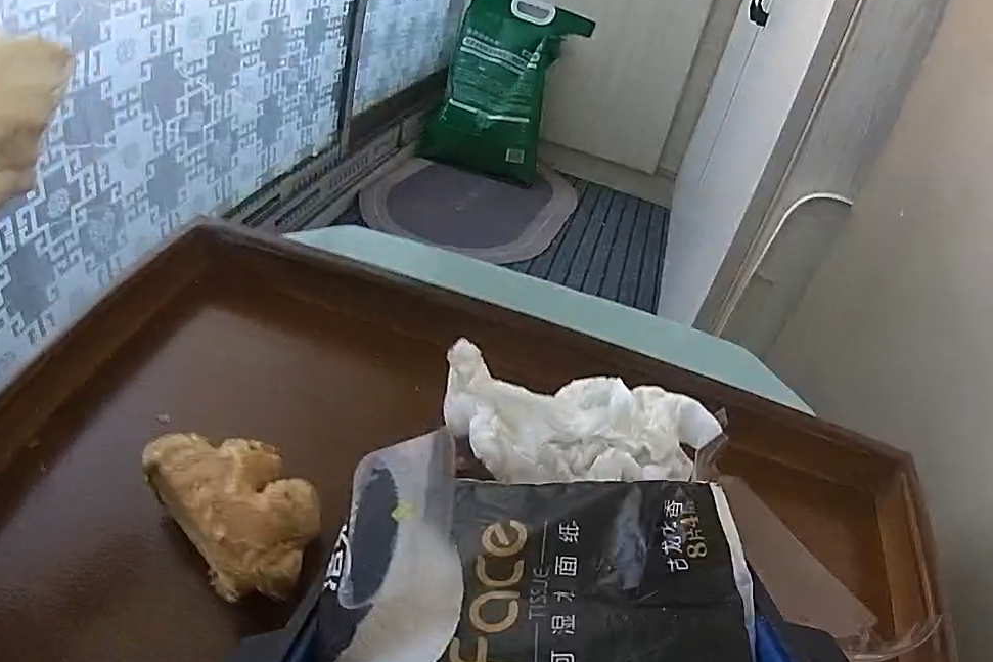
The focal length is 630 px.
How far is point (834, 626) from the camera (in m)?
0.152
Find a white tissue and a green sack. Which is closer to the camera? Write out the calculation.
White tissue: pixel (599, 428), depth ≈ 16.3 cm
Green sack: pixel (486, 127), depth ≈ 122.8 cm
Compare the depths: 16.3 < 122.8
Closer to the camera: white tissue
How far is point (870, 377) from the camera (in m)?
0.347
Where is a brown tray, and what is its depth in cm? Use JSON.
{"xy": [26, 566], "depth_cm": 11.1}
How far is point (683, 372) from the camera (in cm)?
19.6
